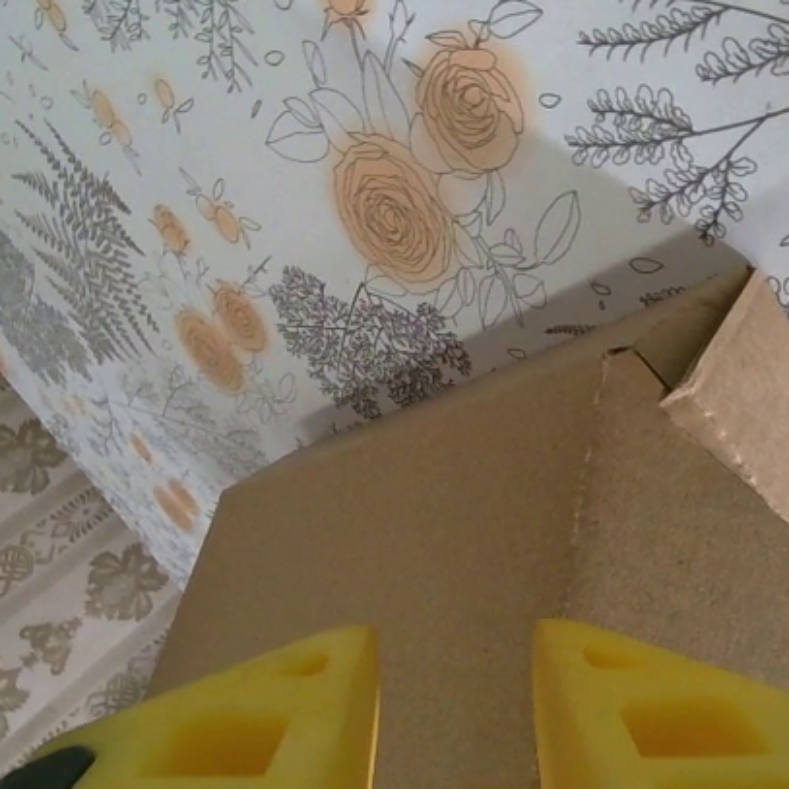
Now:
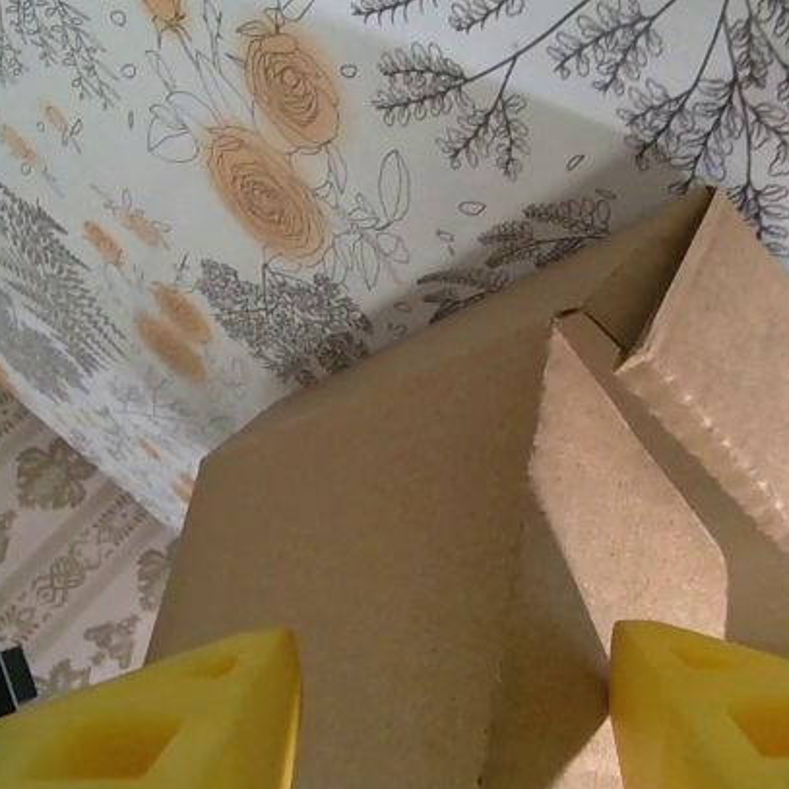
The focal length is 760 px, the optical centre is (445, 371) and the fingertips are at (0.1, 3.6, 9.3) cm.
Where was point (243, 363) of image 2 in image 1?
[294, 380]
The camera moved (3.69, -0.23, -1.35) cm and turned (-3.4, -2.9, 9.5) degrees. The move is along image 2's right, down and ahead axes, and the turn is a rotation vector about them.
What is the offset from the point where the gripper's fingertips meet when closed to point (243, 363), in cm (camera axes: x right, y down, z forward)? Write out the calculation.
Same point in image 1: (294, 380)
Lens distortion: small
Corrected for the turn = (294, 380) rotated by (3.4, 2.9, -9.5) degrees = (333, 357)
Shift in x = 333 - 243 = 90 px
Pixels from centre = 333 - 445 = -112 px
Depth = (focal length · move right - pixels from centre · move ahead) / shift = (760 · 3.69 - (-112) · (-1.35)) / 90 = (2804.4 - 151.2) / 90 = 2653.2 / 90 = 29.5 cm
Right of the camera = (x - centre x) · depth / focal length = (243 - 445) · 29.5 / 760 = -7.8 cm
Down from the camera = (y - centre y) · depth / focal length = (363 - 371) · 29.5 / 760 = -0.3 cm
From the fingertips = (right, down, depth) - fingertips = (-7.8, -0.3, 29.5) - (0.1, 3.6, 9.3) = (-7.9, -3.9, 20.2) cm
Between the fingers? no
